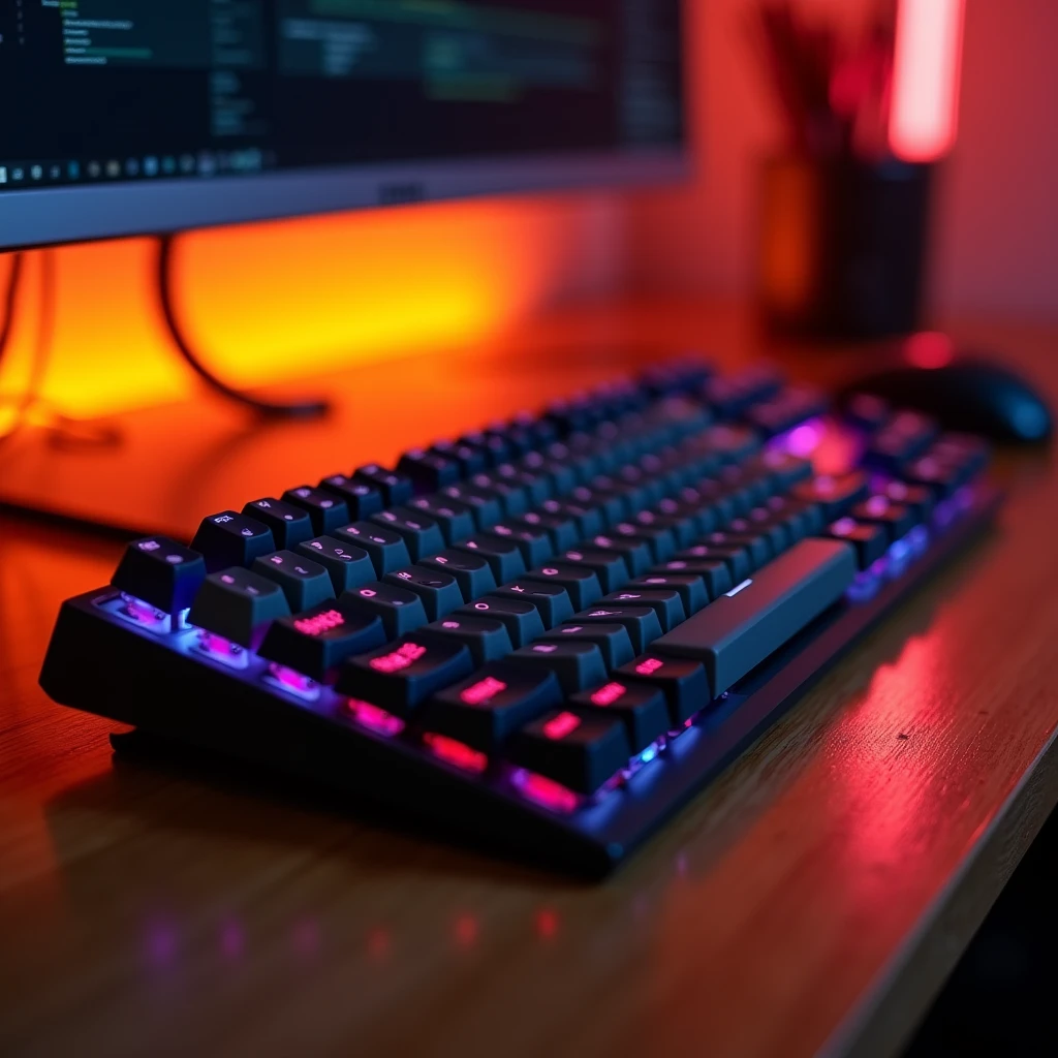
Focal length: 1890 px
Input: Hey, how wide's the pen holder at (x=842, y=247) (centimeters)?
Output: ~9.7 cm
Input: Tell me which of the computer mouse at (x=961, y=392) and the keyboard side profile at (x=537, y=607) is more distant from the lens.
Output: the computer mouse
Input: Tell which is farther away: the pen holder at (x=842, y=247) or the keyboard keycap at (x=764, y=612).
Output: the pen holder
